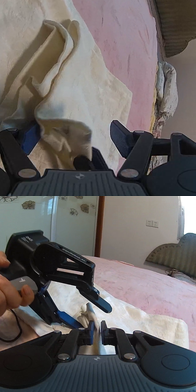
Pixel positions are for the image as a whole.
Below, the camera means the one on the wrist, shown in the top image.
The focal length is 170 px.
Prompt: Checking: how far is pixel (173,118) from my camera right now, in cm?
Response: 203.2 centimetres

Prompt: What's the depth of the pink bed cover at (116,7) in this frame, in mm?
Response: 349 millimetres

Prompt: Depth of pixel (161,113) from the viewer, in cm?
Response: 122.1 centimetres

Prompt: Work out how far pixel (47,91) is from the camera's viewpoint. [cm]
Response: 14.0 centimetres

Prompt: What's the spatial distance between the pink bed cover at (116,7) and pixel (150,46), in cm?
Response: 41.7 centimetres

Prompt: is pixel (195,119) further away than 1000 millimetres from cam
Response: yep

